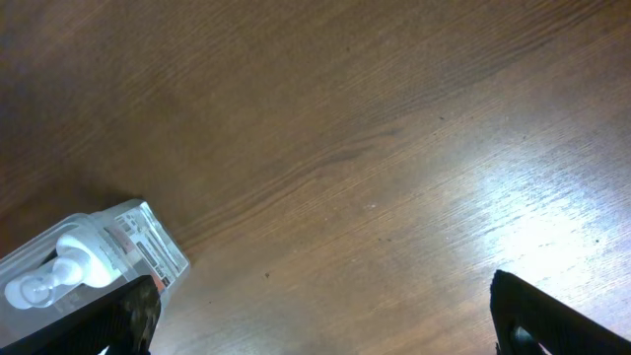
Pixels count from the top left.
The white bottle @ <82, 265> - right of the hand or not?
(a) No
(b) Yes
(a) No
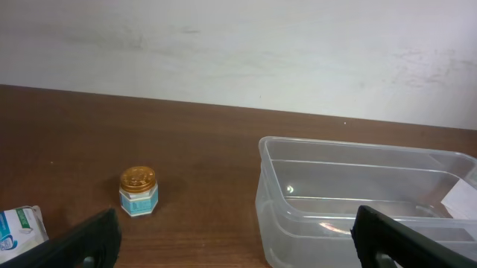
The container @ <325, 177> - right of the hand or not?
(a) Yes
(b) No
(a) Yes
